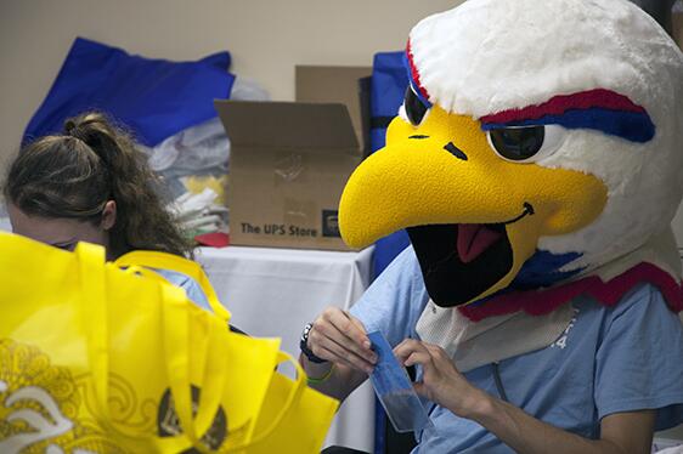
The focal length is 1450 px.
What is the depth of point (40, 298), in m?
2.045
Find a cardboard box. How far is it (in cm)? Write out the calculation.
Position in the image: (293, 163)
Endpoints: (264, 245), (325, 71)
Size in pixels = sqrt((325 - 264)^2 + (245 - 71)^2) = 184 px
Physical size ≈ 49.4 cm
Distance from the camera = focal length * physical size / size in pixels = 1450 * 49.4 / 184 = 389.3 cm
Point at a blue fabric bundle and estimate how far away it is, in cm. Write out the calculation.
Position in the image: (133, 91)
Endpoints: (43, 101), (230, 86)
Size in pixels = sqrt((230 - 43)^2 + (101 - 86)^2) = 188 px
Physical size ≈ 57.1 cm
Distance from the camera = focal length * physical size / size in pixels = 1450 * 57.1 / 188 = 440.4 cm
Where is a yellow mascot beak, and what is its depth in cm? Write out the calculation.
Position in the image: (463, 205)
Endpoints: (346, 188), (592, 220)
Size in pixels = sqrt((592 - 346)^2 + (220 - 188)^2) = 248 px
Physical size ≈ 40.0 cm
Distance from the camera = focal length * physical size / size in pixels = 1450 * 40.0 / 248 = 233.9 cm
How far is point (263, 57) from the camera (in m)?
4.494
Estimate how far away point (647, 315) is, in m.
2.429
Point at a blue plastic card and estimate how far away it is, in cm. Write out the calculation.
Position in the image: (396, 389)
Endpoints: (371, 333), (415, 430)
Size in pixels = sqrt((415 - 371)^2 + (430 - 333)^2) = 107 px
Physical size ≈ 17.4 cm
Distance from the camera = focal length * physical size / size in pixels = 1450 * 17.4 / 107 = 235.8 cm
